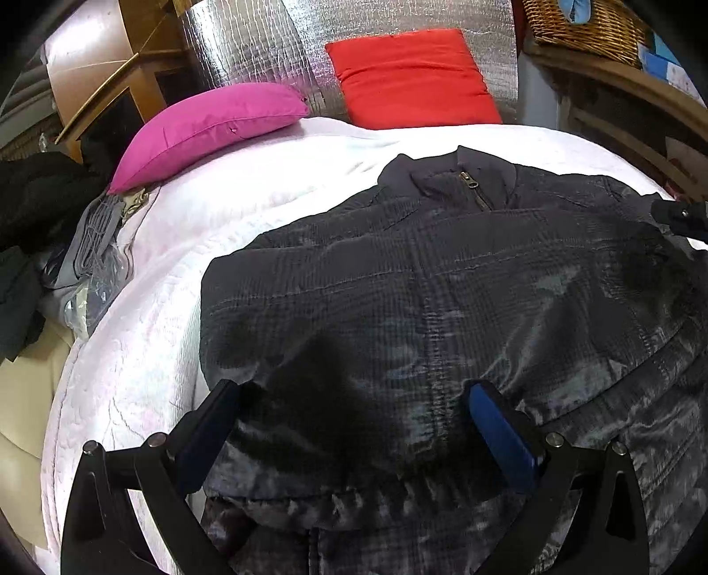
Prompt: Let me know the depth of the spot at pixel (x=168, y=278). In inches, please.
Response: 12.8 in.

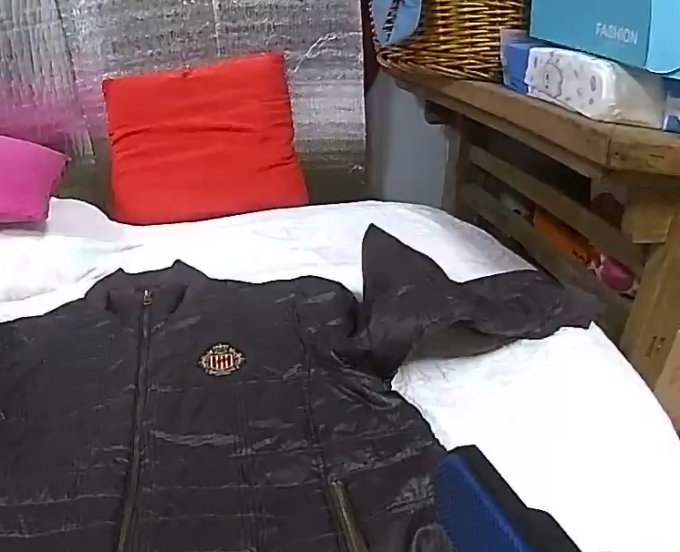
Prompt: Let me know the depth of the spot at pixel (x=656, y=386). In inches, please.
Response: 31.9 in.

